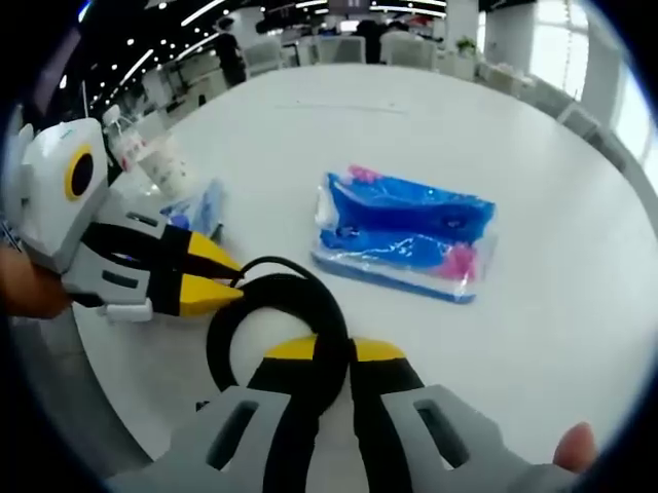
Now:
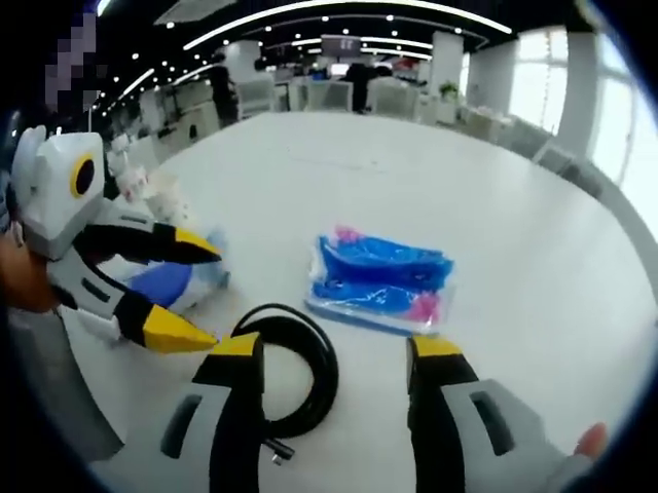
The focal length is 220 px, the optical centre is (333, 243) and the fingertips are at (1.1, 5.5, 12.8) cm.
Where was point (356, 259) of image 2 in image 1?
[374, 200]
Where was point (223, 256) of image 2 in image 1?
[220, 208]
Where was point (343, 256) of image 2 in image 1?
[359, 196]
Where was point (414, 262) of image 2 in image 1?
[446, 203]
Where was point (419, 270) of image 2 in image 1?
[453, 215]
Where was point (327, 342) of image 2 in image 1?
[337, 305]
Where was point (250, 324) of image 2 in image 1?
[249, 282]
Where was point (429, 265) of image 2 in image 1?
[464, 208]
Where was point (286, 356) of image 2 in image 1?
[286, 322]
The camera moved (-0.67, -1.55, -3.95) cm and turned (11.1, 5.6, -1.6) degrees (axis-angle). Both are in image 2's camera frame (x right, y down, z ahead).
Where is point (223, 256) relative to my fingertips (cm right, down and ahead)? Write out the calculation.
Match in image 1: (220, 208)
Lens distortion: small
Without the rotation = (220, 208) rotated by (-11.1, -5.6, 1.6) degrees = (194, 247)
Disparity in x = 194 - 223 = -29 px
Pixels from centre = 194 - 333 = -139 px
Depth = (focal length · move right - pixels from centre · move ahead) / disparity = (220 · (-0.67) - (-139) · (-3.95)) / (-29) = (-147.4 - 549.05) / (-29) = -696.45 / (-29) = 24.0 cm
Right of the camera ≈ -13.2 cm
Down from the camera ≈ 1.6 cm
From the fingertips = (right, down, depth) - fingertips = (-13.2, 1.6, 24.0) - (1.1, 5.5, 12.8) = (-14.3, -3.9, 11.2) cm
Between the fingers? no
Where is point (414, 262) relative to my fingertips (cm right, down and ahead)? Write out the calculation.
Match in image 1: (446, 203)
Lens distortion: too large to triangulate
Depth ≈ 18.9 cm
Right of the camera ≈ 7.4 cm
Down from the camera ≈ 1.7 cm
From the fingertips = (right, down, depth) - fingertips = (7.4, 1.7, 18.9) - (1.1, 5.5, 12.8) = (6.3, -3.8, 6.1) cm
Between the fingers? no
